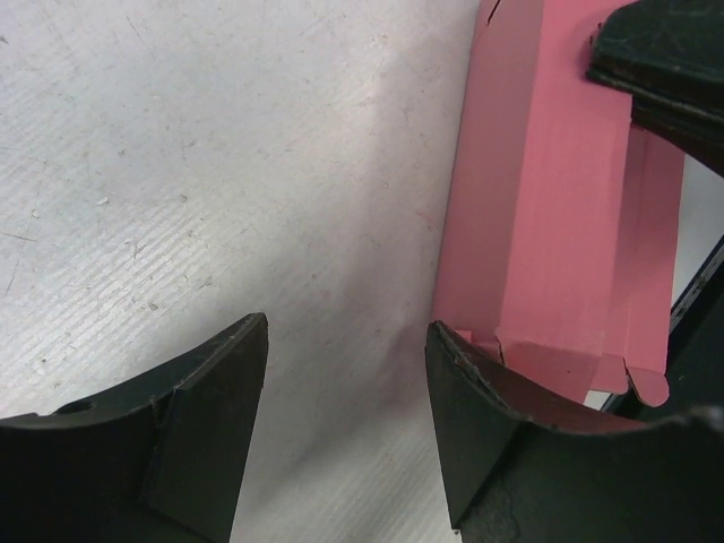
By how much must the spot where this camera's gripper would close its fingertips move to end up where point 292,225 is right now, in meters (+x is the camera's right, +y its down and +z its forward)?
(-0.021, -0.036, 0.020)

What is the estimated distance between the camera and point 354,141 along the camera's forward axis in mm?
179

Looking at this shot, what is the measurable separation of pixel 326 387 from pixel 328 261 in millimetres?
48

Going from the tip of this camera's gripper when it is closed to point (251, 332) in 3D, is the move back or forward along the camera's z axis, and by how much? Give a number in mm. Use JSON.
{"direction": "back", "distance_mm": 20}

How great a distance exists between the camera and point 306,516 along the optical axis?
165 millimetres

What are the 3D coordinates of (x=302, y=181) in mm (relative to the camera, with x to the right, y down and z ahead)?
(-22, -37, 171)

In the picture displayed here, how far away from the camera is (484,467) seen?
0.078 m

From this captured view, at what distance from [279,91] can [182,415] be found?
0.131 meters

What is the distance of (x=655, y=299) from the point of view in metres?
0.204

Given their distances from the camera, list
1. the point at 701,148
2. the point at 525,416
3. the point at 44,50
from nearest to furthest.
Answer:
the point at 525,416, the point at 701,148, the point at 44,50

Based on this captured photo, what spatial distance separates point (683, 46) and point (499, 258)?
0.204 ft

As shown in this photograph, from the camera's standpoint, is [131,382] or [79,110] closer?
[131,382]

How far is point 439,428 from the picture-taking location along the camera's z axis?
0.403 ft

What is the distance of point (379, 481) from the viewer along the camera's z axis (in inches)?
6.88

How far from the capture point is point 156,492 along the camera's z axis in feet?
0.238

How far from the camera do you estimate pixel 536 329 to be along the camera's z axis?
111mm

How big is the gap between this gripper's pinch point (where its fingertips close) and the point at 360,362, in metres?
0.031

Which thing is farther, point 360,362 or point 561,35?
point 360,362

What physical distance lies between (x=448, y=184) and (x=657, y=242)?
10.4 centimetres

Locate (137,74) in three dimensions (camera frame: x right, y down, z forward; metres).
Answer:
(-0.078, -0.071, 0.155)

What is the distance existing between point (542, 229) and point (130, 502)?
10.5 centimetres

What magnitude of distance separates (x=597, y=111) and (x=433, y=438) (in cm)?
13.3

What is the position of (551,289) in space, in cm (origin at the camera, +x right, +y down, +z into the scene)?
(4.8, 0.3, 11.2)

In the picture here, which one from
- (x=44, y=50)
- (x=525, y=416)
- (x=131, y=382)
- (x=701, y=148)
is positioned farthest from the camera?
(x=44, y=50)

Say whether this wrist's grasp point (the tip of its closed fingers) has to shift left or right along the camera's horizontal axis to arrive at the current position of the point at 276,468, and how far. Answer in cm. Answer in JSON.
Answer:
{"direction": "left", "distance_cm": 2.6}

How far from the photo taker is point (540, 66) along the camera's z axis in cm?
12.0

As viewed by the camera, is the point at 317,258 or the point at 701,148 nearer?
the point at 701,148
